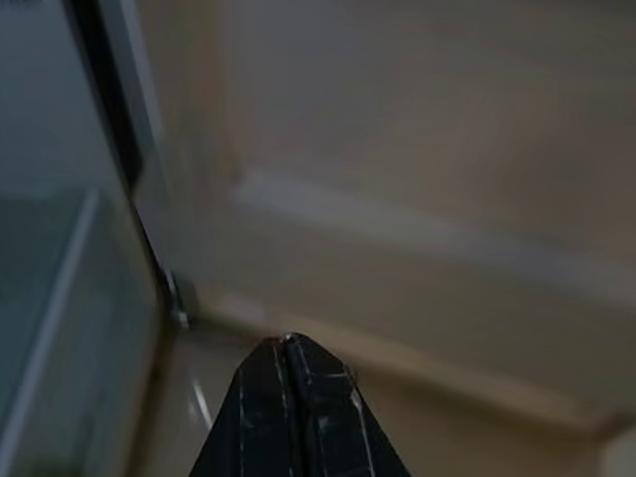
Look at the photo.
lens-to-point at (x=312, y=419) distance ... 8 cm.
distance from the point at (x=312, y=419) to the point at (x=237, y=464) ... 1 cm.
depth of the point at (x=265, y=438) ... 8 cm.
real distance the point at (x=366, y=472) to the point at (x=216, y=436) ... 2 cm.
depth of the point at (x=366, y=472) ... 7 cm.
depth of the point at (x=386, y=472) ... 7 cm.
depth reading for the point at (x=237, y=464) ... 7 cm.
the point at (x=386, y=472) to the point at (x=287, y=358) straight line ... 2 cm.
